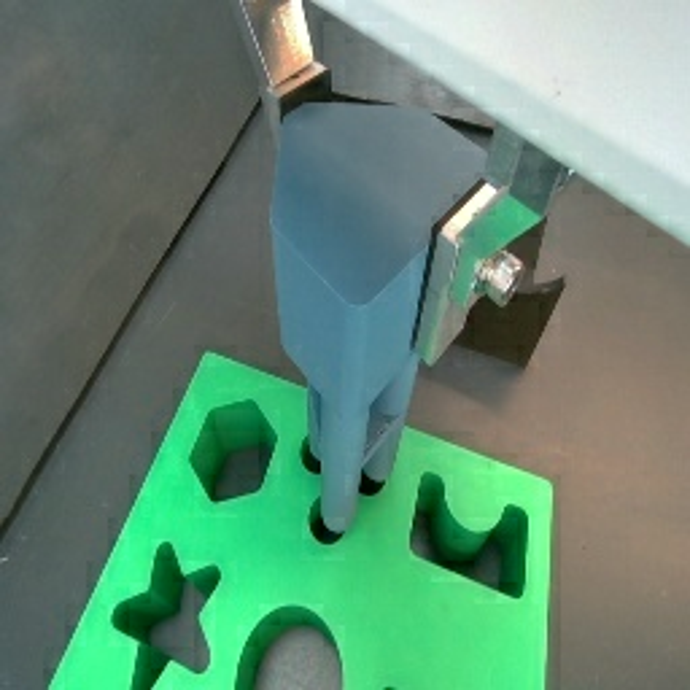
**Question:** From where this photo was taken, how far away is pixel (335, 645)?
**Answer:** 0.224m

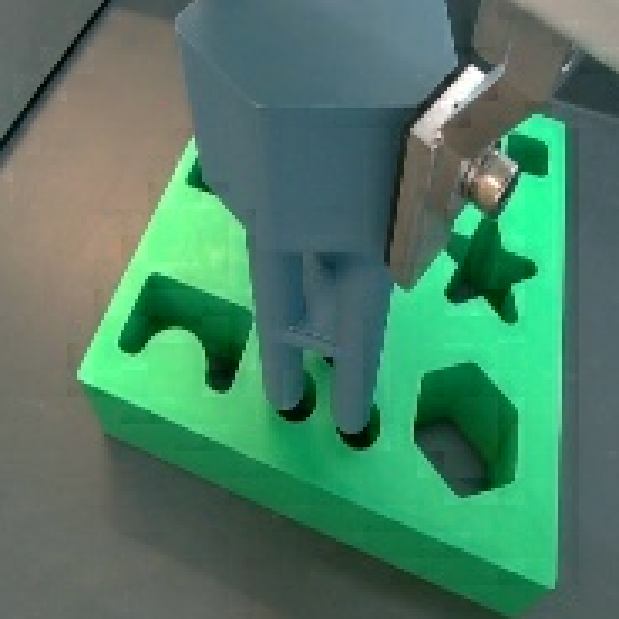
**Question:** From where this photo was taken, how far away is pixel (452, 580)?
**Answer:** 0.258m

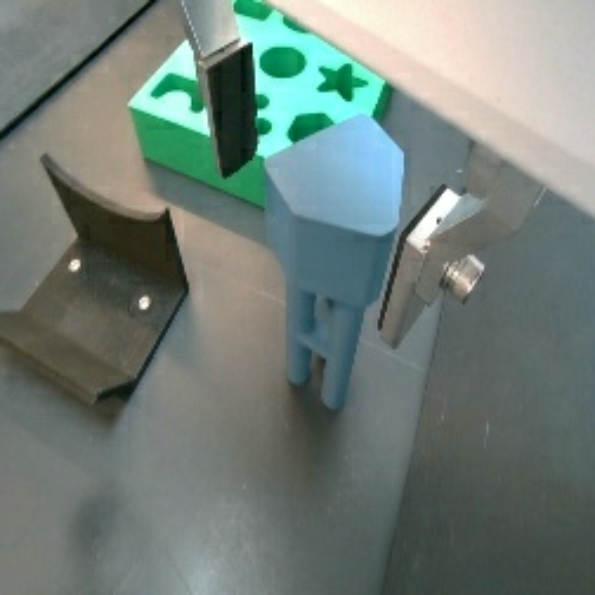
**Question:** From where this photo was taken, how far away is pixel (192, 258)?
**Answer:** 0.342m

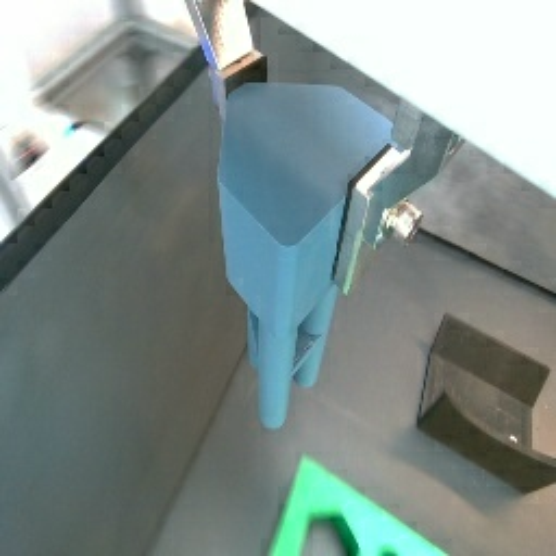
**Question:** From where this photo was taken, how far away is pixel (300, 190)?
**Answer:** 0.131m

